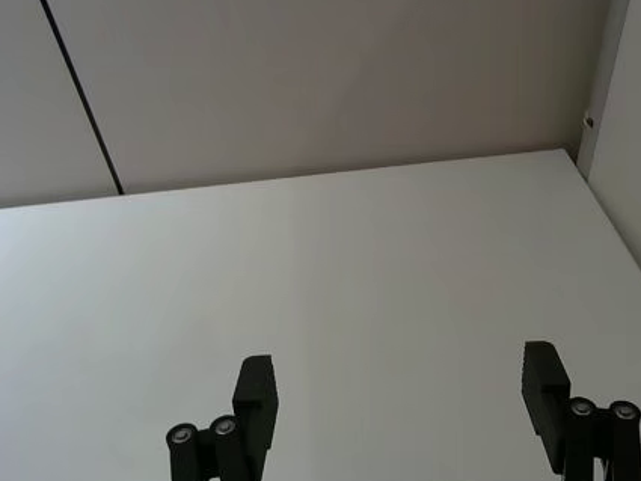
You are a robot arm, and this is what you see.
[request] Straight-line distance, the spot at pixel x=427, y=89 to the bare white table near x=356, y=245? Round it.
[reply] ~15 centimetres
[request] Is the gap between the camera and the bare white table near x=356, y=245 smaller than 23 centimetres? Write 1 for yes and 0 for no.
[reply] 0
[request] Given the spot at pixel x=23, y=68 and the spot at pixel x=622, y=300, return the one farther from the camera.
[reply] The spot at pixel x=23, y=68
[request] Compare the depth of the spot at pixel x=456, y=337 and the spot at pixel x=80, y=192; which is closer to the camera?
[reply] The spot at pixel x=456, y=337
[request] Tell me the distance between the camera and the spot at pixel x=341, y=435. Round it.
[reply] ~37 centimetres
